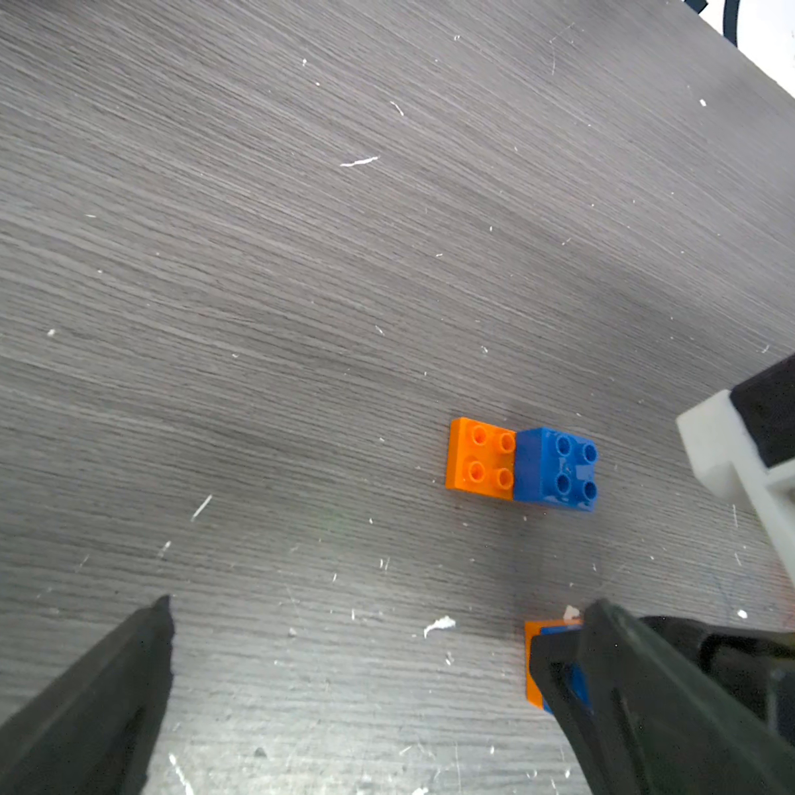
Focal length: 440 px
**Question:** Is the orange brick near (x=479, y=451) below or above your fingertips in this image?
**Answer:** above

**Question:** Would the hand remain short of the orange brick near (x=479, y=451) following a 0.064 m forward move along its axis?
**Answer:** yes

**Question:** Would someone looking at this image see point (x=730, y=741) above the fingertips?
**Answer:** no

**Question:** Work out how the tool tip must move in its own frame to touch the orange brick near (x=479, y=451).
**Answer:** right by 0.055 m / down by 0.035 m / forward by 0.115 m

